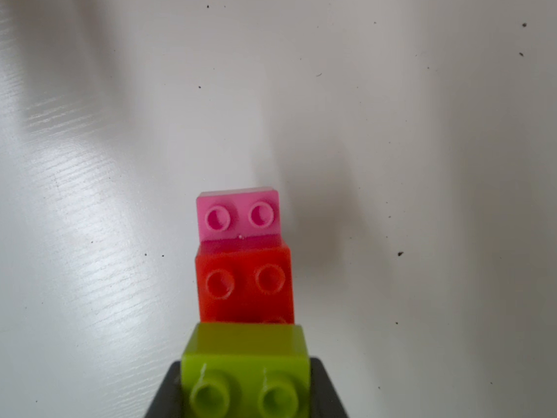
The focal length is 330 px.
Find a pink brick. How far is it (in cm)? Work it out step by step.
Position in the image: (240, 212)
Endpoints: (197, 217), (279, 210)
Size in pixels = sqrt((279 - 197)**2 + (217 - 210)**2) = 82 px
Real size ~ 2.8 cm
Distance = focal length * real size / size in pixels = 330 * 2.8 / 82 = 11.3 cm
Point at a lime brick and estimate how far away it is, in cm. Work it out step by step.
Position in the image: (244, 364)
Endpoints: (184, 406), (308, 407)
Size in pixels = sqrt((308 - 184)**2 + (407 - 406)**2) = 124 px
Real size ~ 3.0 cm
Distance = focal length * real size / size in pixels = 330 * 3.0 / 124 = 8.0 cm
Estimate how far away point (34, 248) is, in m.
0.217
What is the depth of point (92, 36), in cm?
20.6
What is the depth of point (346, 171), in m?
0.224
